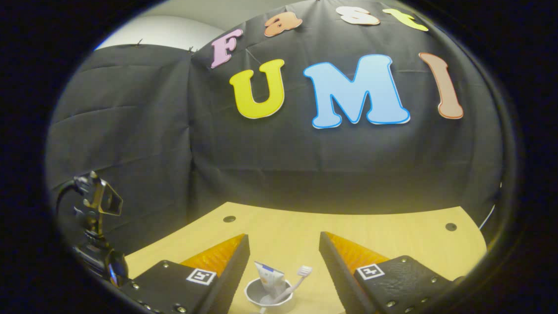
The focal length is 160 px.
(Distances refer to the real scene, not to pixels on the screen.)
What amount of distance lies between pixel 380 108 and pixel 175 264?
61.7 centimetres

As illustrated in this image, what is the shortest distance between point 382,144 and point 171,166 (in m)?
1.151

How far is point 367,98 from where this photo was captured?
457mm

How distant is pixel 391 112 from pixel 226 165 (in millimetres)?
849

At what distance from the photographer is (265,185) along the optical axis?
75.4cm

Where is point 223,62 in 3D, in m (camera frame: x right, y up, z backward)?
(-0.357, 0.698, -0.801)

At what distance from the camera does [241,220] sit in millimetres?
593

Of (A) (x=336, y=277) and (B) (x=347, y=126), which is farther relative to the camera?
(B) (x=347, y=126)

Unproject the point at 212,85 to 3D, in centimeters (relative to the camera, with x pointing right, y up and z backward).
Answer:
(-42.8, 53.0, -86.4)

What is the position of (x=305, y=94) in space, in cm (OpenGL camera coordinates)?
(10.7, 29.2, -59.9)

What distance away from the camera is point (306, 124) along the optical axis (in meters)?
0.616

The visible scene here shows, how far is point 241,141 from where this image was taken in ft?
2.600

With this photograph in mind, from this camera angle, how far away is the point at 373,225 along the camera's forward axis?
16.24 inches

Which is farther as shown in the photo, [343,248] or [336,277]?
[343,248]

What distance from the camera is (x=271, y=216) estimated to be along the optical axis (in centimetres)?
59.8

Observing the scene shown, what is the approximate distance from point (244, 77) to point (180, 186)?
877mm

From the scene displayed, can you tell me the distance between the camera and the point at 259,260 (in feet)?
1.090

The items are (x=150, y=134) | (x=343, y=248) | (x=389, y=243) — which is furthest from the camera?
(x=150, y=134)

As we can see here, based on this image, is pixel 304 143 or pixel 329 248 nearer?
pixel 329 248

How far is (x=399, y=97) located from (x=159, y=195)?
1.344 m

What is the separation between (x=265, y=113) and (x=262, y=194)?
44.9cm

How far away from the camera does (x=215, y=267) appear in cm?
7.5

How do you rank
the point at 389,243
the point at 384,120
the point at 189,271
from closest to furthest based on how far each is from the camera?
the point at 189,271 < the point at 389,243 < the point at 384,120
